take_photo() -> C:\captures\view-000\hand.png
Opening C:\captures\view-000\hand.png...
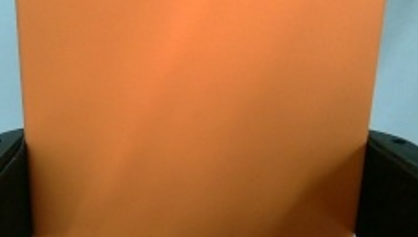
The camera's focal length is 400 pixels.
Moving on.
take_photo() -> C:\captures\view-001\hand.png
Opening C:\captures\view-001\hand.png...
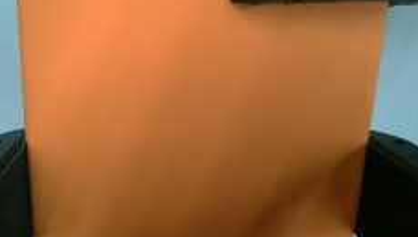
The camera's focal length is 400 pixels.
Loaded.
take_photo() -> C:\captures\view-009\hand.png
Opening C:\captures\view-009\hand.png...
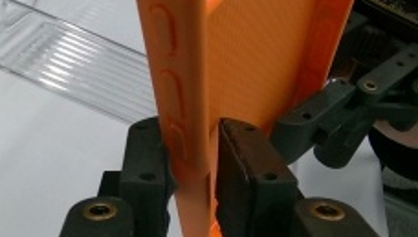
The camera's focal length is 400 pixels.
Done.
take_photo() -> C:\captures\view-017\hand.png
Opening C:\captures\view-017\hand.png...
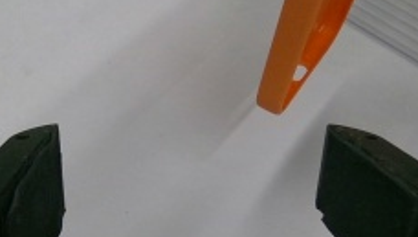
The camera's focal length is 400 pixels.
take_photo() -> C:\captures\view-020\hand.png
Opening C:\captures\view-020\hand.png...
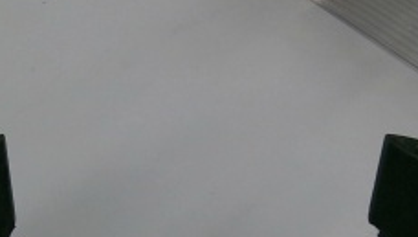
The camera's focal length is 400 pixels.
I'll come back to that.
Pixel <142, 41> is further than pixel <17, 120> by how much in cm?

6.5 cm.

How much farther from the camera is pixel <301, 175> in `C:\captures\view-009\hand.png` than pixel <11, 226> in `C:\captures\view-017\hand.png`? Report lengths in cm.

30.2 cm.

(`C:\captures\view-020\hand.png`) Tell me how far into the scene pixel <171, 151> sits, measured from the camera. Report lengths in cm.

24.7 cm.

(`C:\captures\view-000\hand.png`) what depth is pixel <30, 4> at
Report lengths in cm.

7.4 cm.

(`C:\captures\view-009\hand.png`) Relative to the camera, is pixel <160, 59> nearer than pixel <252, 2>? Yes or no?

Yes.

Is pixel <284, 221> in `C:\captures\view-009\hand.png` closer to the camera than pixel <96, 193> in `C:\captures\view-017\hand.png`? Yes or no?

Yes.

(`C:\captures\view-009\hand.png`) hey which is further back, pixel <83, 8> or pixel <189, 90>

Pixel <83, 8>.

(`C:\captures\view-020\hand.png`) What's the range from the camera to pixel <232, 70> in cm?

30.2 cm.

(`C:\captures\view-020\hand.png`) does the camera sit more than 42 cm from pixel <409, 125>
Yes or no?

No.

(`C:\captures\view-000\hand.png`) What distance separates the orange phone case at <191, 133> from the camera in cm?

8.1 cm.

